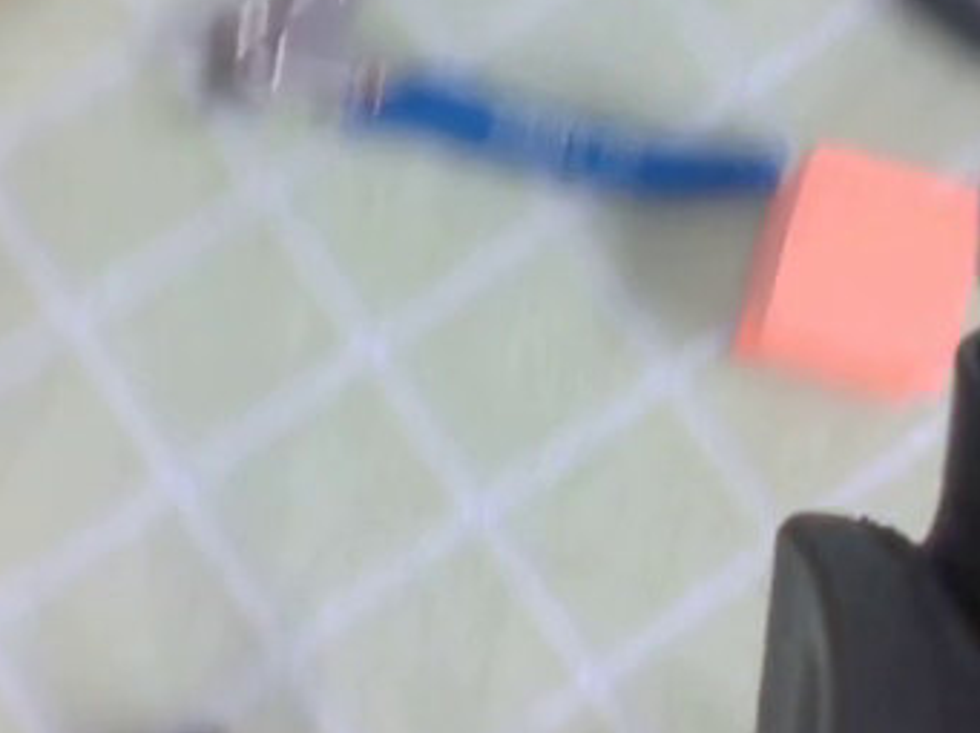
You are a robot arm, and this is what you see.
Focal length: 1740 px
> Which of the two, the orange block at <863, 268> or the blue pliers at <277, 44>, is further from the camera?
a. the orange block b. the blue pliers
b
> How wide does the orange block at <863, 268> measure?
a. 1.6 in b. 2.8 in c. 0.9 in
a
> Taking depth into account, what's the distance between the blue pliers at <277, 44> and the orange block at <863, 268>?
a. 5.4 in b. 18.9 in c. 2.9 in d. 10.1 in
a
